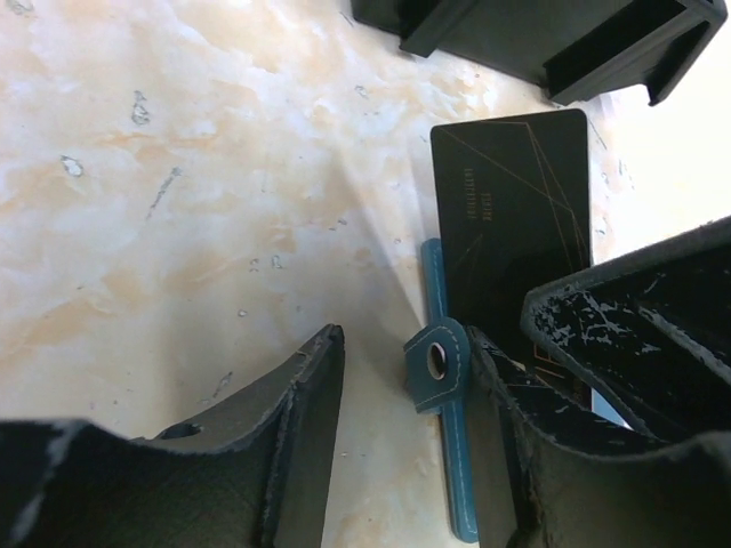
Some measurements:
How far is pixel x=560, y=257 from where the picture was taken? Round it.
13 centimeters

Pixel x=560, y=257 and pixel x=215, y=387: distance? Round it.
10 centimeters

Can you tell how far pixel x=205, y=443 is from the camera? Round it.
7 centimeters

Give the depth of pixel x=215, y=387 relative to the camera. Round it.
14 centimeters

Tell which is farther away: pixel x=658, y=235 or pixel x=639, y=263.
pixel x=658, y=235

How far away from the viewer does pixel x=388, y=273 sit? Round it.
17 centimeters

